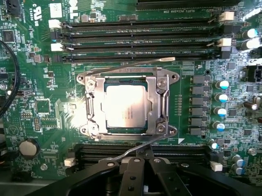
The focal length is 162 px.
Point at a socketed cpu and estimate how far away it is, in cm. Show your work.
Position in the image: (124, 107)
Edges: (125, 127), (126, 85)
Size in the image = sqrt((126 - 125)^2 + (127 - 85)^2) = 42 px
Real size ≈ 4.3 cm
Depth = focal length * real size / size in the image = 162 * 4.3 / 42 = 16.6 cm
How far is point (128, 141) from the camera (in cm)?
17.2
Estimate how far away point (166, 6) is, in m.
0.145
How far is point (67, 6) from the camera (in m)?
0.154
